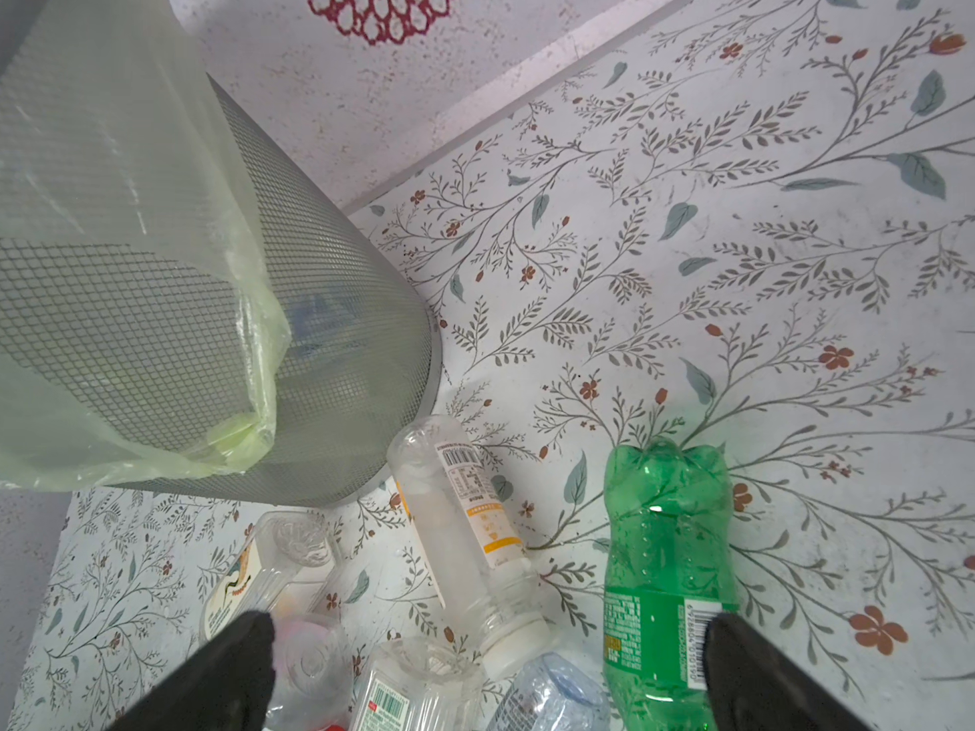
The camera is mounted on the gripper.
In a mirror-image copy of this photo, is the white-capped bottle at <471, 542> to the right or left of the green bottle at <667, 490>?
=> Right.
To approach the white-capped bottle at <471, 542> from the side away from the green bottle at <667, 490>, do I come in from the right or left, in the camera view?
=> Left.
